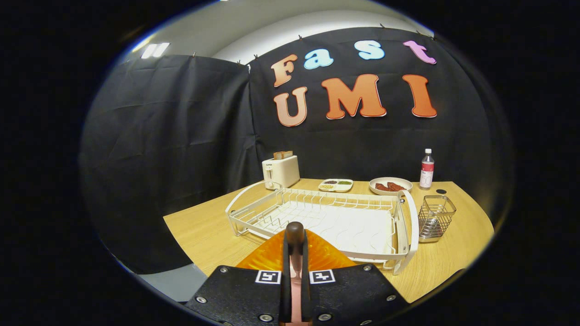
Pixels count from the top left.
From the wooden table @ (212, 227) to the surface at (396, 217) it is 51 cm.
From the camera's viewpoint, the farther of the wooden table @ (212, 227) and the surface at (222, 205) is the surface at (222, 205).
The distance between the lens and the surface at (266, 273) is 6 cm.
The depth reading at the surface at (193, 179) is 84 cm.
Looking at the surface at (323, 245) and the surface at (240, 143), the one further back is the surface at (240, 143).
